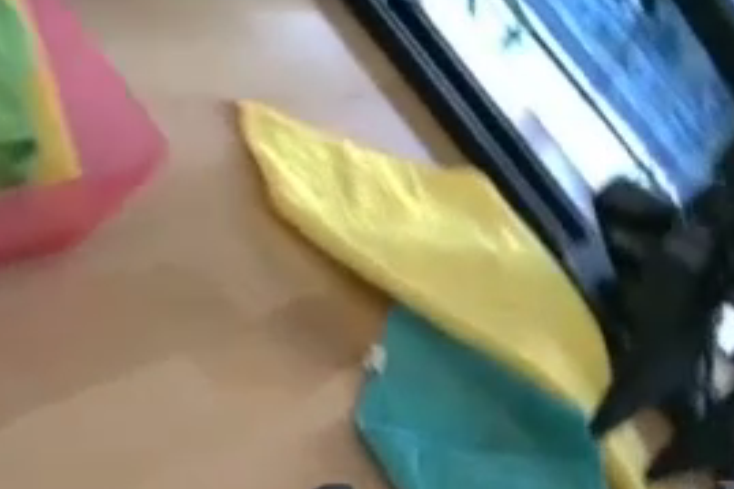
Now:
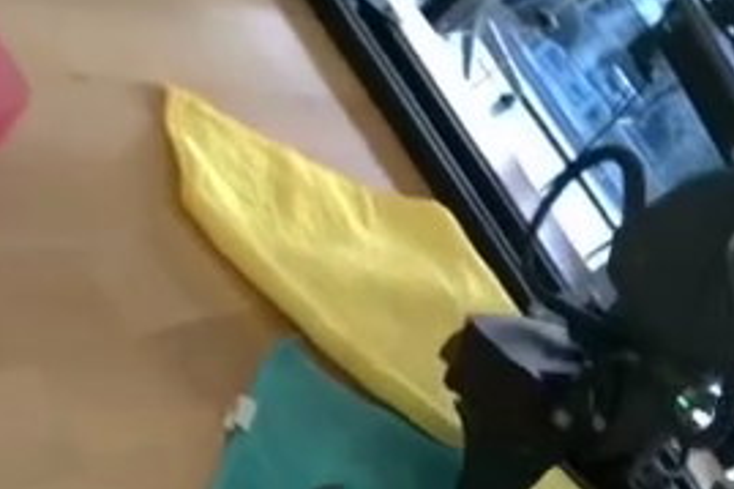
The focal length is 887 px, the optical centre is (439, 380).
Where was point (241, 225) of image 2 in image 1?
[321, 216]
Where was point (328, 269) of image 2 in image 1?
[394, 244]
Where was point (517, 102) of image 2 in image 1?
[524, 34]
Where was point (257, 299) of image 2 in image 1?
[339, 277]
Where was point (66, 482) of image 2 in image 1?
[224, 442]
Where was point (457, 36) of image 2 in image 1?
out of view
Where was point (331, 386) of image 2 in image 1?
[408, 345]
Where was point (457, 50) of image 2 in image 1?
out of view
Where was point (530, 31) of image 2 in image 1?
out of view
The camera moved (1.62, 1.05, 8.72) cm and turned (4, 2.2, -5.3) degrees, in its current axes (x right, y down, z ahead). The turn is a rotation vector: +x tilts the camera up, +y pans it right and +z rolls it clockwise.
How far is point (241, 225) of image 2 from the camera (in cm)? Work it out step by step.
Match in image 1: (321, 216)
Lens distortion: small
Corrected for the turn = (321, 216) rotated by (-4, -2.2, 5.3) degrees = (300, 267)
Shift in x = 300 − 241 = 59 px
Pixels from centre = 300 − 439 = -139 px
Depth = (focal length × move right − pixels from centre × move ahead) / shift = (887 × 1.62 − (-139) × 8.72) / 59 = (1436.94 − (-1212.08)) / 59 = 2649.02 / 59 = 44.9 cm
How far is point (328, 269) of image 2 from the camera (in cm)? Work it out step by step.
Match in image 1: (394, 244)
Lens distortion: small
Corrected for the turn = (394, 244) rotated by (-4, -2.2, 5.3) degrees = (370, 301)
Shift in x = 370 − 328 = 42 px
Pixels from centre = 370 − 439 = -69 px
Depth = (focal length × move right − pixels from centre × move ahead) / shift = (887 × 1.62 − (-69) × 8.72) / 42 = (1436.94 − (-601.68)) / 42 = 2038.62 / 42 = 48.5 cm
